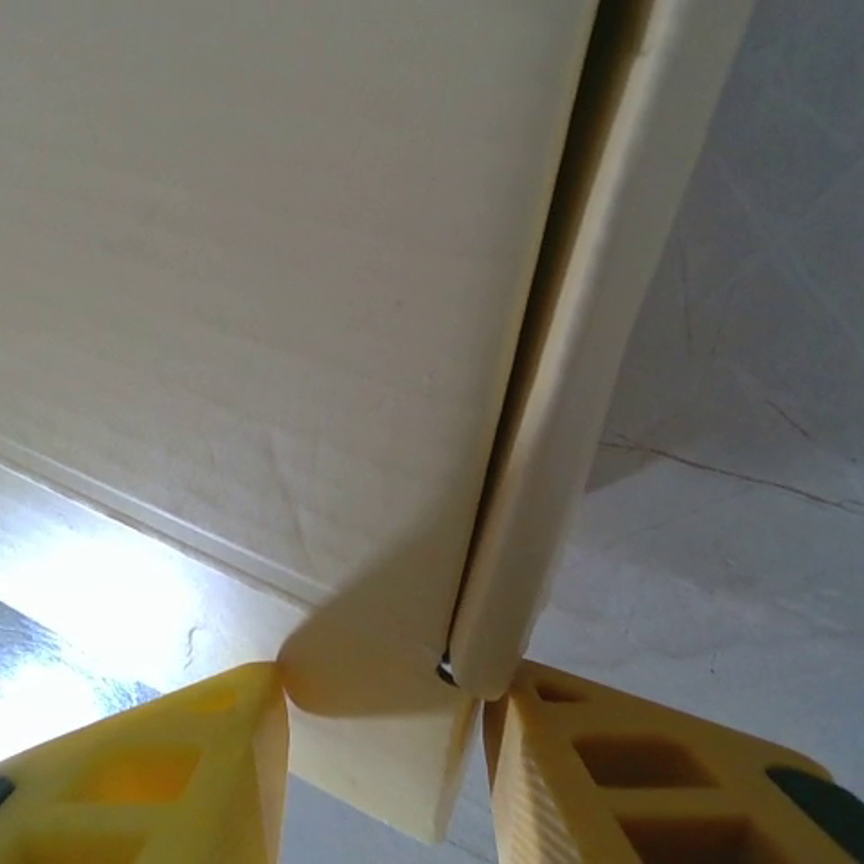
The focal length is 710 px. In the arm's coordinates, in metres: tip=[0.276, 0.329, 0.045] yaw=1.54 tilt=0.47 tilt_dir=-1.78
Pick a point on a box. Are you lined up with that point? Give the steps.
Box: at (202, 288)
Spot straight below the gripper: (384, 701)
Error right in the picture ≈ -0.020 m
Error up in the picture ≈ 0.053 m
Picture right, in the arm's axes = (cos(yaw), sin(yaw)) = (cos(1.54), sin(1.54)) = (0.031, 1.000)
Picture up, in the arm's axes = (-sin(yaw), cos(yaw)) = (-1.000, 0.031)
Move = error right × picture right + error up × picture up = -0.020 × (0.031, 1.000) + 0.053 × (-1.000, 0.031) = (-0.054, -0.018) m
Goal = tip + move = (0.276, 0.329) + (-0.054, -0.018) = (0.222, 0.311) m
Distance to move = √((-0.054)² + (-0.018)²) = 0.057 m
Lined up (within 0.02 m)? 0.057 ≥ 0.02, so no
